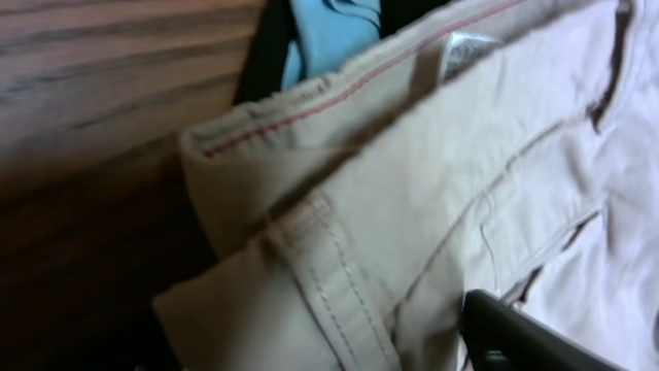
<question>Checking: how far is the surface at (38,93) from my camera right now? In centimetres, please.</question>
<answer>7.8 cm</answer>
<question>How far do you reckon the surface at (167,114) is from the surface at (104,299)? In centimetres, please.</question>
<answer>5.2 cm</answer>
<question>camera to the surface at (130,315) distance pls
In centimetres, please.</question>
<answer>8.9 cm</answer>
